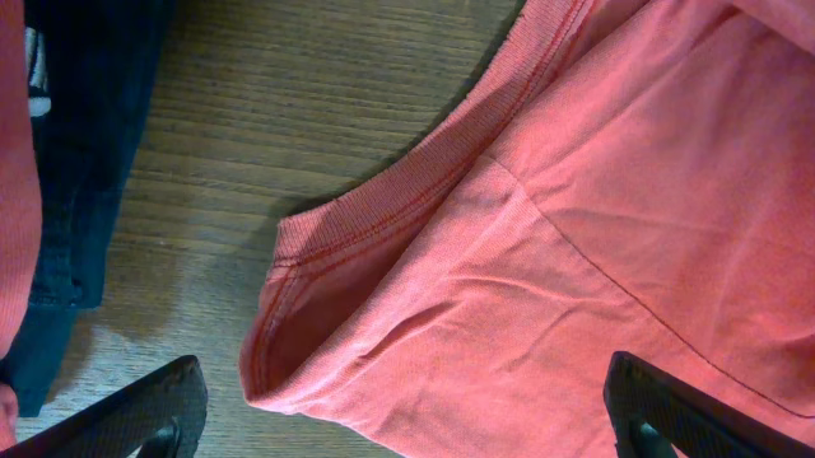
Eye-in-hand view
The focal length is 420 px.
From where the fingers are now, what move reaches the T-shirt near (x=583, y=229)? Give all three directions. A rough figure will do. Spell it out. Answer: Seven centimetres to the right; zero centimetres up; eight centimetres forward
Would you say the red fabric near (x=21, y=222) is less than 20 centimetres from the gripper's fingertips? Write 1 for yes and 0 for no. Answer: 1
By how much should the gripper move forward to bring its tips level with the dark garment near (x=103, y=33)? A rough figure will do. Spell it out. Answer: Five centimetres
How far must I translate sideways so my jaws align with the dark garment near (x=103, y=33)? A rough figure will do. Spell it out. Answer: Eight centimetres to the left
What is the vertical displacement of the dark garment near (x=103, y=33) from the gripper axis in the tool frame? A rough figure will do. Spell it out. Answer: Seven centimetres up
